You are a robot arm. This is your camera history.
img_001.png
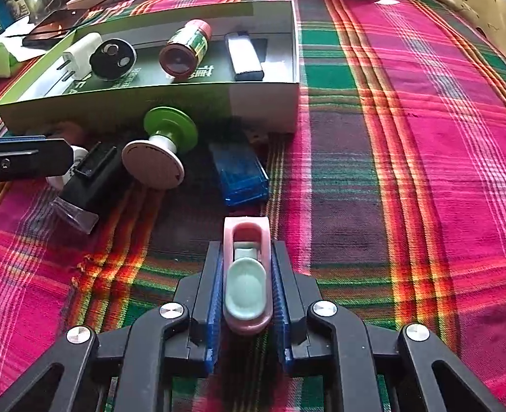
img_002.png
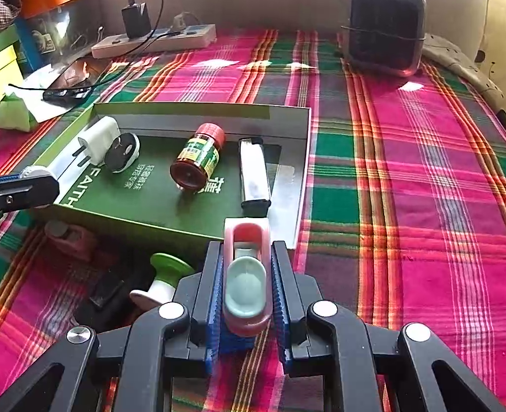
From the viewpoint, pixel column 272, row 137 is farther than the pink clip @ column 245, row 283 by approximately 0.179 m.
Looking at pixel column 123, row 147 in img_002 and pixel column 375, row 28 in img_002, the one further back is pixel column 375, row 28 in img_002.
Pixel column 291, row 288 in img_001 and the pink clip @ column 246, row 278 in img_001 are 0.020 m apart.
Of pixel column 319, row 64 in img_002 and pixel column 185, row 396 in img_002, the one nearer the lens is pixel column 185, row 396 in img_002.
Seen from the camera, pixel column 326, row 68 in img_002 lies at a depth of 0.401 m.
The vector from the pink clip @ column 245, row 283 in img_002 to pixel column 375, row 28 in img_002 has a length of 0.389 m.
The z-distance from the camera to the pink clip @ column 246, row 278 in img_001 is 0.106 m.
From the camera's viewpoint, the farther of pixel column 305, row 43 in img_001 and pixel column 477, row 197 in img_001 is pixel column 305, row 43 in img_001.
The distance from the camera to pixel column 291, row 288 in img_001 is 0.092 m.
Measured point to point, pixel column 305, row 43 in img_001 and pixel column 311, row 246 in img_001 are 0.202 m apart.
